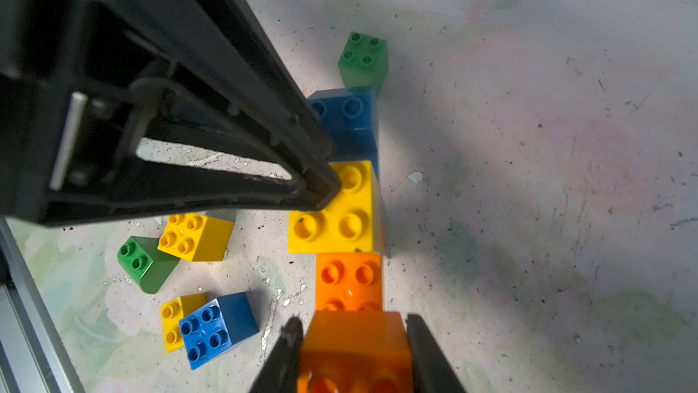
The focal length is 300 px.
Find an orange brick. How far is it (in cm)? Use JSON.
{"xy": [348, 289], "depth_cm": 10.6}
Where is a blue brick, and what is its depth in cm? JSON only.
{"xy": [217, 326], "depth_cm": 20.1}
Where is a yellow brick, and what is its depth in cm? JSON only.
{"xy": [196, 235], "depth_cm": 22.2}
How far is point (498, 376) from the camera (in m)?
0.201
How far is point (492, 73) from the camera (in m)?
0.265
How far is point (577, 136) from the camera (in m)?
0.238
